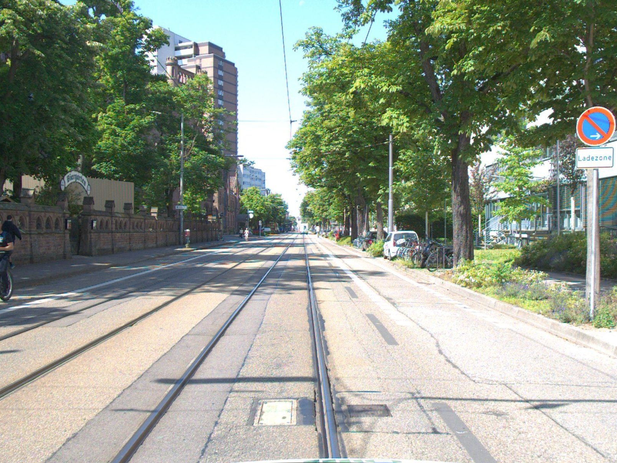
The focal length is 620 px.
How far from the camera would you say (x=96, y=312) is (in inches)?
463

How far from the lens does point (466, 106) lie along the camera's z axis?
18.0m

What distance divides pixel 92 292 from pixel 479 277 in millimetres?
9979

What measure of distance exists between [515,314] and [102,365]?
8.23 meters

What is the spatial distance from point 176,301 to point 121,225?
25.9m

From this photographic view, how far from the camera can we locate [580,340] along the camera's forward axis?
31.0ft

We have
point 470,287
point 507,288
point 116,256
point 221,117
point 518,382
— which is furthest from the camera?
point 221,117

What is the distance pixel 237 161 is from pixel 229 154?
1002 mm

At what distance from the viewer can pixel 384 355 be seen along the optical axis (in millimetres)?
7755

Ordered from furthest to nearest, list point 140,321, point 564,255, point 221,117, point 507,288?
point 221,117 > point 564,255 > point 507,288 > point 140,321

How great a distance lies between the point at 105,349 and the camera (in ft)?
26.5

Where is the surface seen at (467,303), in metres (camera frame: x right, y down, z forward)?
(3.52, 1.52, 13.70)

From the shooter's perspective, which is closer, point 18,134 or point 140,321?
point 140,321

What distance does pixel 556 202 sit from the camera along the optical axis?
1481 inches

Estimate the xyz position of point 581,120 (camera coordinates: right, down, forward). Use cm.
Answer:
(517, -201, 1168)

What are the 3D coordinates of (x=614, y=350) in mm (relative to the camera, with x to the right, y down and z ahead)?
(4174, 1544, 8437)

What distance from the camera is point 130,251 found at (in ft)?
127

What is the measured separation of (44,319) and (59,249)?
1797cm

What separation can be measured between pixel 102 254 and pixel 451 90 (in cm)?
2211

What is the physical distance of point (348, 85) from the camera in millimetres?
22099

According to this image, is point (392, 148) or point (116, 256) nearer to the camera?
point (116, 256)

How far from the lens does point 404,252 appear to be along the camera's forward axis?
90.0 ft

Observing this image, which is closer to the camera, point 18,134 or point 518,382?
point 518,382
